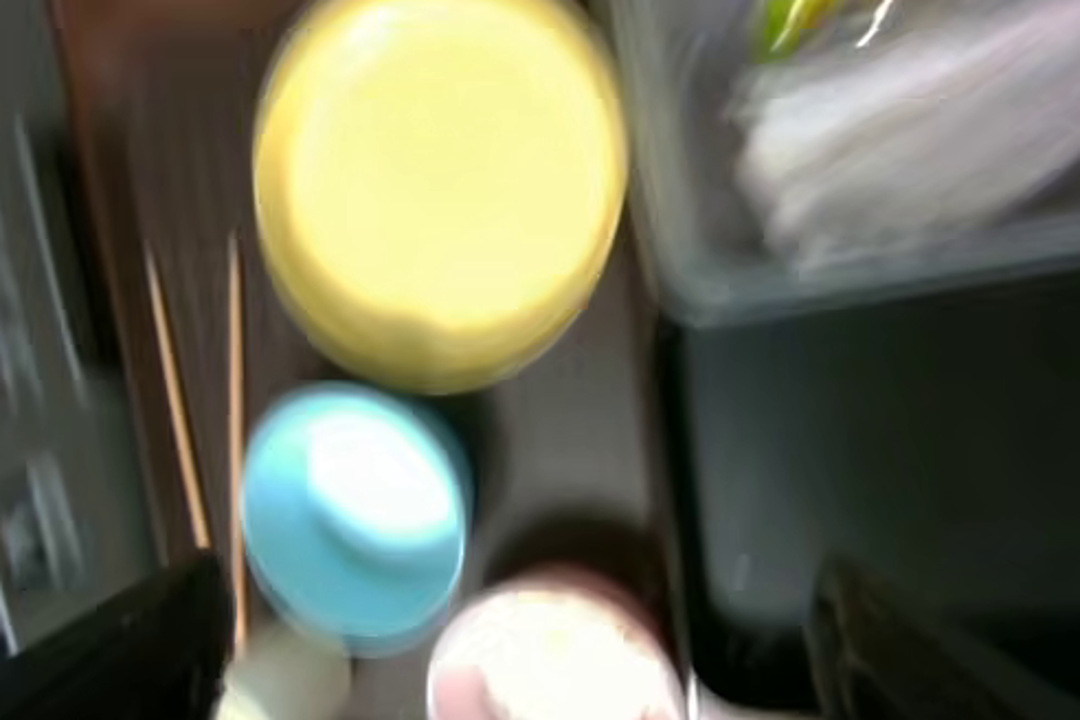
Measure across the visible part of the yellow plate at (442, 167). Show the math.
Actual size ≈ 19.0 cm
Opposite edges: (253, 176), (626, 176)
Apparent size = 626 − 253 = 373 px
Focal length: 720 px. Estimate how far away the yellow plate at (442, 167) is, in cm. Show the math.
Distance from the camera = focal length × actual size ÷ apparent size = 720 × 19.0 ÷ 373 = 36.7 cm
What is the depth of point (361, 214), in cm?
37.2
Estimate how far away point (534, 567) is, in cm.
36.8
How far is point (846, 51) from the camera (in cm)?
27.6
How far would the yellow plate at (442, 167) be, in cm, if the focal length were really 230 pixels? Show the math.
Distance from the camera = focal length × actual size ÷ apparent size = 230 × 19.0 ÷ 373 = 11.7 cm
